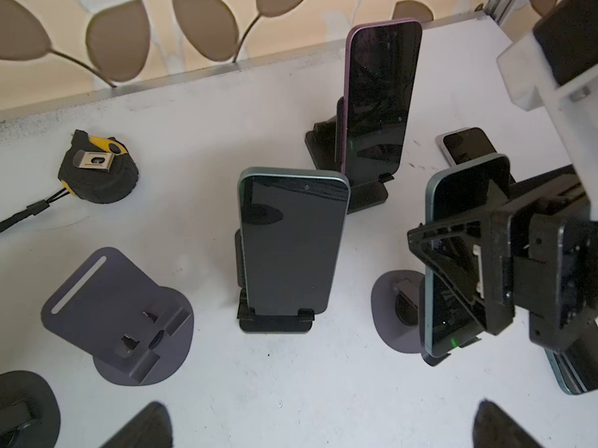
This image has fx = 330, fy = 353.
Q: Does the teal-edged phone at [465, 189] fail to be nearer the camera than the tape measure at [95, 169]?
A: no
Q: If the robot finishes with the tape measure at [95, 169] and moves on to the purple phone at [382, 98], is its sideways motion in the image to the right or left?
A: right
Q: A point further along the ray from the teal-edged phone at [465, 189] past the tape measure at [95, 169] lies on which side of the tape measure at [95, 169], left or right?
A: left
Q: Should a hand pushing the teal-edged phone at [465, 189] toward the gripper rest on its left side, camera's view?
A: no
Q: If a sonar at the camera pinged, whose echo would come back first, the teal-edged phone at [465, 189] or the tape measure at [95, 169]?
A: the teal-edged phone
Q: If objects were handed over in order from the top of the image to the bottom, which of the teal-edged phone at [465, 189] or the purple phone at [382, 98] would be handed over first?
A: the purple phone
